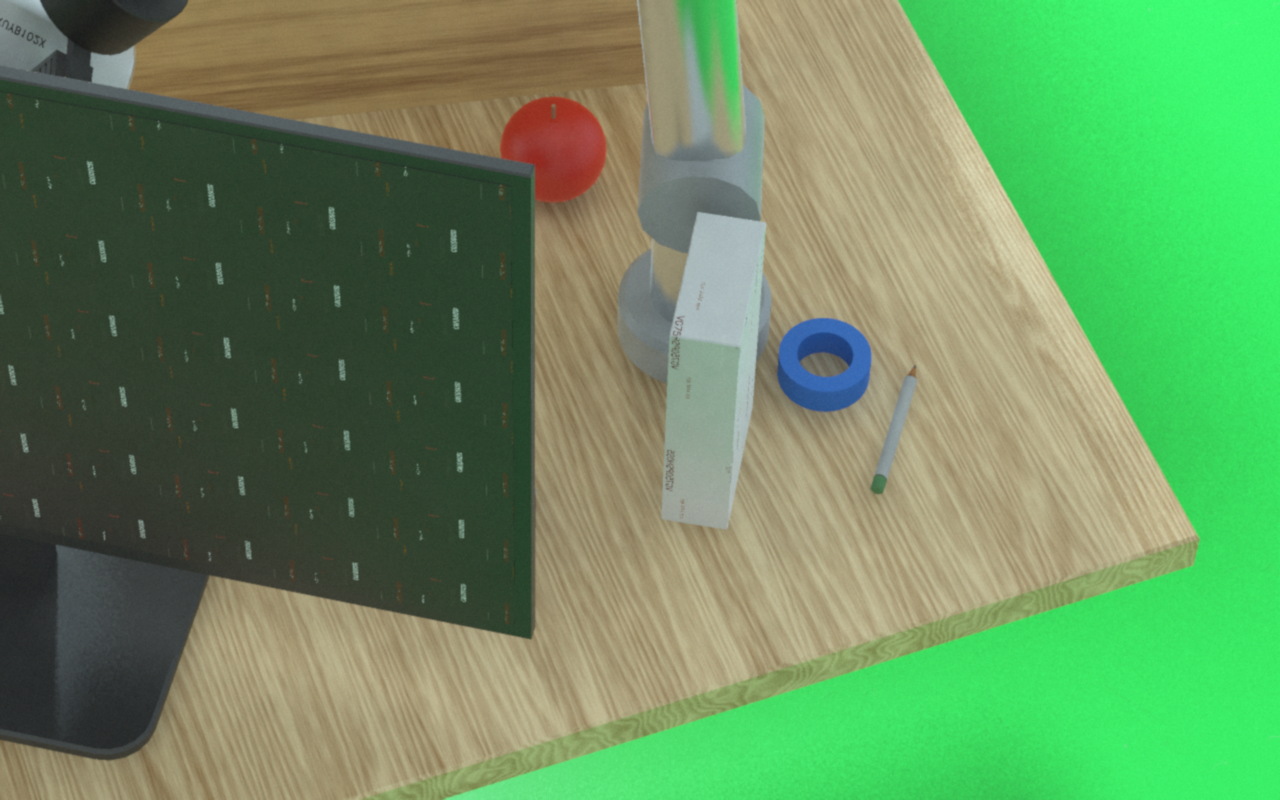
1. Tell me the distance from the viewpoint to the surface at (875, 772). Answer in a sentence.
The distance between the lens and the surface at (875, 772) is 2.9 m.
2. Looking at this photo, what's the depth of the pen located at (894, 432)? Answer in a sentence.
The z-distance from the camera to the pen located at (894, 432) is 2.2 m.
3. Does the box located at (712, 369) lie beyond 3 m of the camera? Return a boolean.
false
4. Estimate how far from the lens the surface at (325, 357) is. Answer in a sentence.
The surface at (325, 357) is at a depth of 1.9 m.
